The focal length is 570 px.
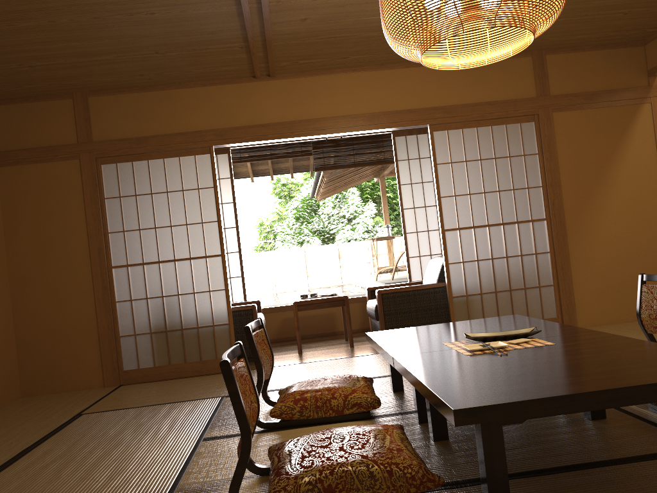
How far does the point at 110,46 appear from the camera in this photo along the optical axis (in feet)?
13.0

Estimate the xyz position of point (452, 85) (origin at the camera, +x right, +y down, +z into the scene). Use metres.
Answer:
(1.10, -1.52, 5.02)

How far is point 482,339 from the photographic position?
2734 mm

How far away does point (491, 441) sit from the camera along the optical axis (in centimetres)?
176

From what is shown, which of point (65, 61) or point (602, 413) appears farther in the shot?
point (65, 61)

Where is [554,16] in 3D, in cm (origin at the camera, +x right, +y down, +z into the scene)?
(95, -101, 239)

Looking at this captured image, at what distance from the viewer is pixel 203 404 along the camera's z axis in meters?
3.72

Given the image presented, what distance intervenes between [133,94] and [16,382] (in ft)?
8.50

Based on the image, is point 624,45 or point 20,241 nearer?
point 20,241

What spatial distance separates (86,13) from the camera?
137 inches

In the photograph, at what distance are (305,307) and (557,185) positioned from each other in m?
2.56

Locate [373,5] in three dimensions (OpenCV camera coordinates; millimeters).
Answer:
(298, -1685, 3800)

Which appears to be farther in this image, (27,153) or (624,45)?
(624,45)

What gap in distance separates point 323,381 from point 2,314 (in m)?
2.95

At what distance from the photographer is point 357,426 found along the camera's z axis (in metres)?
2.26

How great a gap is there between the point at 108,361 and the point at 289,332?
2.26 metres

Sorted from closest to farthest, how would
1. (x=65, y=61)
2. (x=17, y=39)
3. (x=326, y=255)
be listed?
(x=17, y=39)
(x=65, y=61)
(x=326, y=255)

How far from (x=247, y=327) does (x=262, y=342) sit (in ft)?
1.23

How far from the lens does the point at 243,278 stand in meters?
6.54

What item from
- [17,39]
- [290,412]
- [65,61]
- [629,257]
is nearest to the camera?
[290,412]

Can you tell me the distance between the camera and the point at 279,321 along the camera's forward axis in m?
6.56

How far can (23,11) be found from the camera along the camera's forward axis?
132 inches

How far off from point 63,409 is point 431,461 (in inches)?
117
